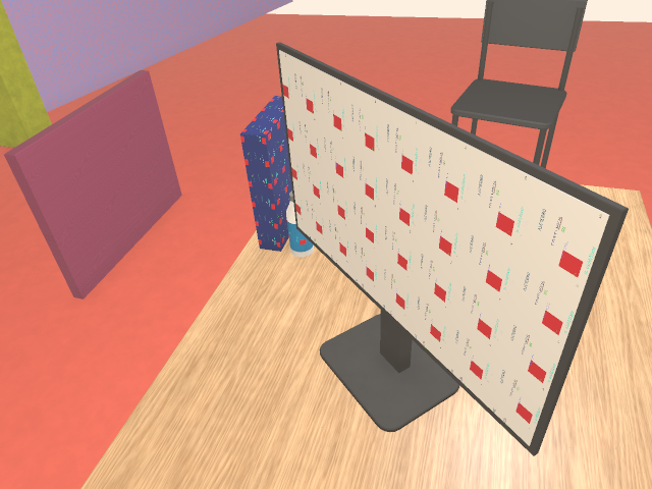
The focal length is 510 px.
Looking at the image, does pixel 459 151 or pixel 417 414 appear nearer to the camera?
pixel 459 151

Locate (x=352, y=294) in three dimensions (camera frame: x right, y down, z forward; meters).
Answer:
(0.057, 0.106, 1.075)

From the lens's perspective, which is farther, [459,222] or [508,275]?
[459,222]

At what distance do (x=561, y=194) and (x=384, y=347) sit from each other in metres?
0.523

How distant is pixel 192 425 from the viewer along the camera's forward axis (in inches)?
33.48

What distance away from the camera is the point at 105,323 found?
1.998 m

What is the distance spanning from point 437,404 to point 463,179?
451 millimetres

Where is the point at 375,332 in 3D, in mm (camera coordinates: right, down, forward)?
(94, 168, 976)

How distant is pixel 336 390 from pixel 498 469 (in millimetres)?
282

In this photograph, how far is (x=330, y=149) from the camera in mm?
788

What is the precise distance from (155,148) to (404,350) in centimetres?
193.5

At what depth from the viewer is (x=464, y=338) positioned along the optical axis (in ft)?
2.189

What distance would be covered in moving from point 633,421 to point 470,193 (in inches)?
21.20

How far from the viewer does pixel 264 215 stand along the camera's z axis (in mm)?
1149

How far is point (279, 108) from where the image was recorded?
112.4 cm

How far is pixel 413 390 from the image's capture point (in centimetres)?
86.9

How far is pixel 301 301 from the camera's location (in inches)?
42.10

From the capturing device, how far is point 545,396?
1.875 feet

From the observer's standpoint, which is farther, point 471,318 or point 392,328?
point 392,328

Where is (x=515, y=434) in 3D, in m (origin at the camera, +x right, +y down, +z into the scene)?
(0.240, 0.240, 0.648)

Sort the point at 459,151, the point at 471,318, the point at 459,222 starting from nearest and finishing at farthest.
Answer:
the point at 459,151 < the point at 459,222 < the point at 471,318

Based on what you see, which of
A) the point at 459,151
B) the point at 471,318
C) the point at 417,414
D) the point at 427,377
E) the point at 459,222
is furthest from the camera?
the point at 427,377

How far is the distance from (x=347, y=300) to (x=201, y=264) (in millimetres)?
1330
